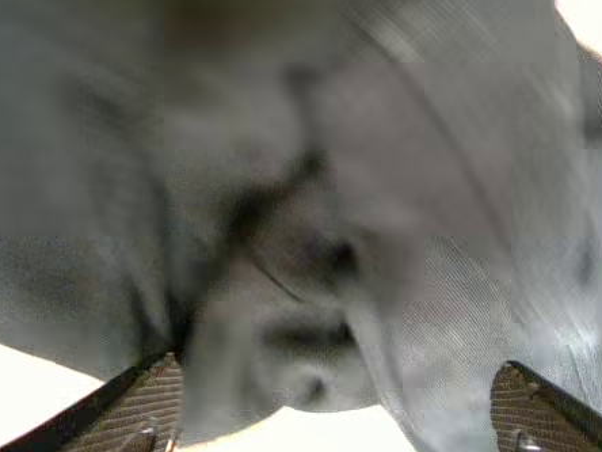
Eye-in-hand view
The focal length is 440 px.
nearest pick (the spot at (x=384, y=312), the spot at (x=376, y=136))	the spot at (x=376, y=136)
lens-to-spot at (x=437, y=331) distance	157 millimetres
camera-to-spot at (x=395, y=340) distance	158 millimetres
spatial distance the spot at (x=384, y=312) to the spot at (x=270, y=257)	45 millimetres
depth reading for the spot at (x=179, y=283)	161 millimetres
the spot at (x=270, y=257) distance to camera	148 millimetres
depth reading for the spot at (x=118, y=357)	172 millimetres
